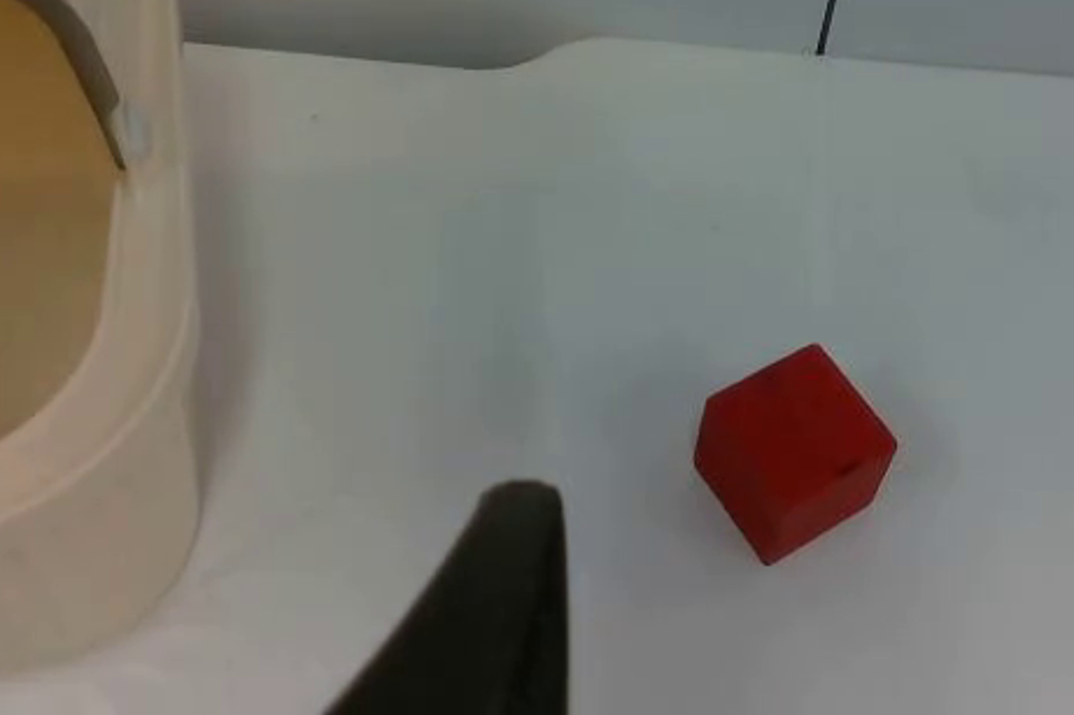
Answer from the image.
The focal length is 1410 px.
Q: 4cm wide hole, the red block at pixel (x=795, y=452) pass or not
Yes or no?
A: no
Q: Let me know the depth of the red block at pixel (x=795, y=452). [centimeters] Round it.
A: 50cm
